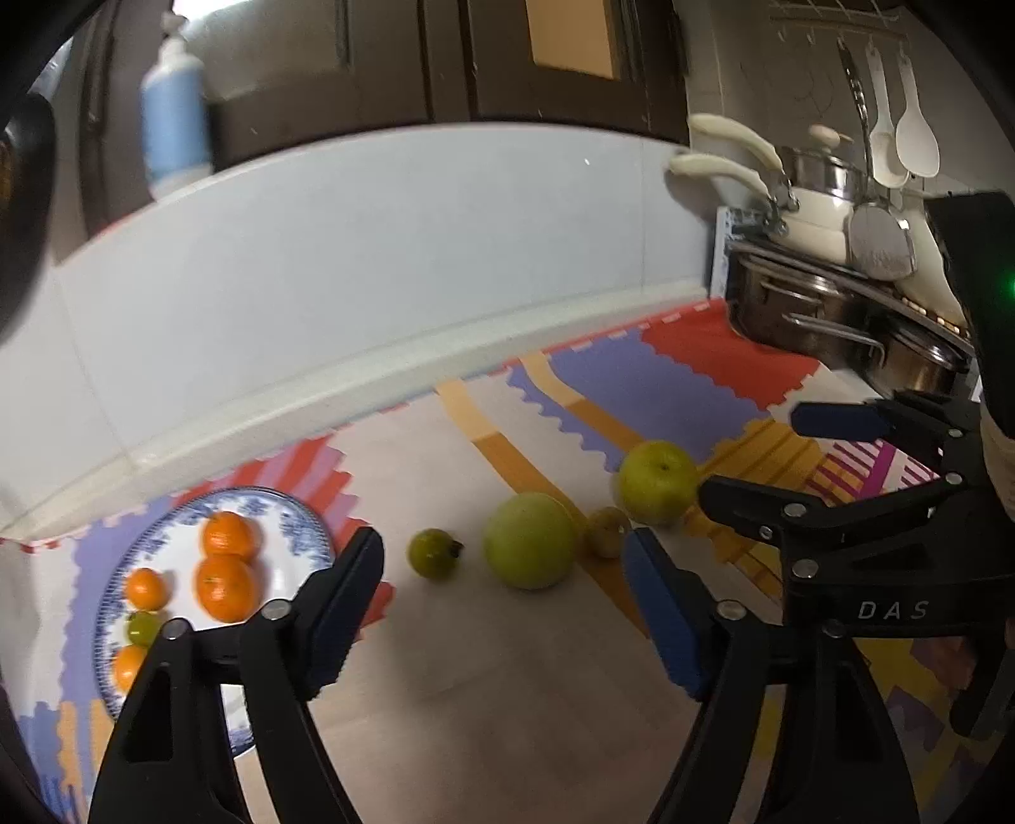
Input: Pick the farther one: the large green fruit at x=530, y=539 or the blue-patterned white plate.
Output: The blue-patterned white plate.
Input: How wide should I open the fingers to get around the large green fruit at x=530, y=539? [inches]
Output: 1.8 inches.
